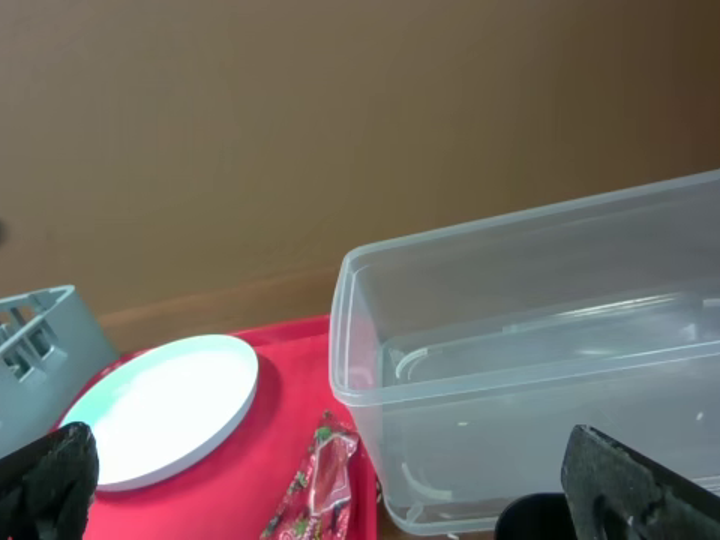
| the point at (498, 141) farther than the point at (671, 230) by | 19.9 centimeters |
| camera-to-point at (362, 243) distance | 62.4 centimeters |
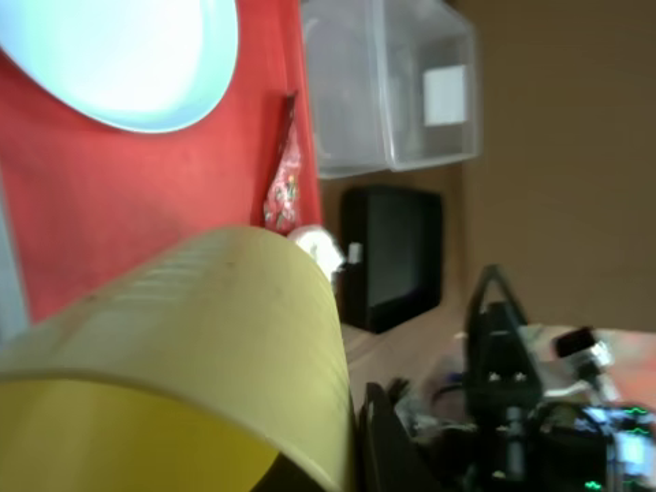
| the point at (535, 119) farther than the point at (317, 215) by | 36.8 centimeters |
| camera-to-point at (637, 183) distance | 77.0 centimeters |
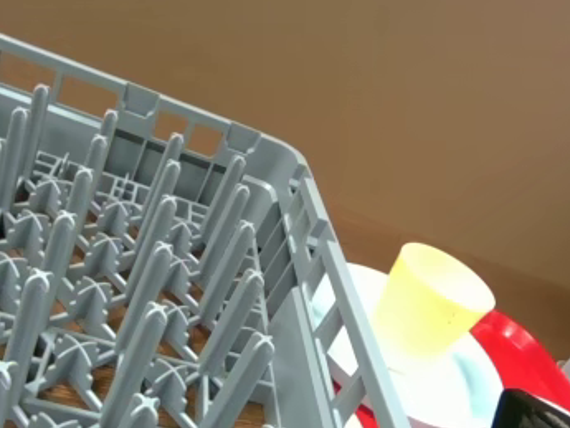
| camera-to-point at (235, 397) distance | 26.1 centimeters |
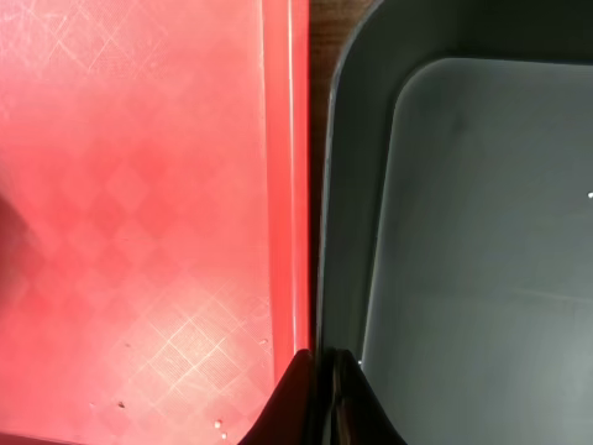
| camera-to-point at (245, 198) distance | 12.2 centimeters |
